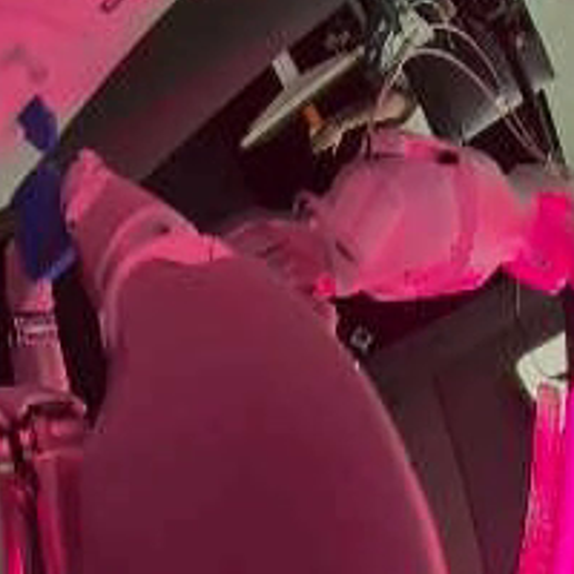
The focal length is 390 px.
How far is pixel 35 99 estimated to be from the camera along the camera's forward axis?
0.183 m

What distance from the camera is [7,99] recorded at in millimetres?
159

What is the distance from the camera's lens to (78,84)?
21.6cm

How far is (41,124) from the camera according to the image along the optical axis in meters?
0.185

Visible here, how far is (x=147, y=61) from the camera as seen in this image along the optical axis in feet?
0.917

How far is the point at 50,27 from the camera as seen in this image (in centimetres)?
14.5

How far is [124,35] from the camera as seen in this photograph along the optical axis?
0.212m

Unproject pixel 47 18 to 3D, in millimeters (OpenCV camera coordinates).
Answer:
(-93, -99, 133)

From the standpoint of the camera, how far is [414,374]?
275.9 cm

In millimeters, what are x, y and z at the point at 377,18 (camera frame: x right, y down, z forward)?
(359, -716, 1276)

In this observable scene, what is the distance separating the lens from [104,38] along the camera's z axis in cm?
19.5
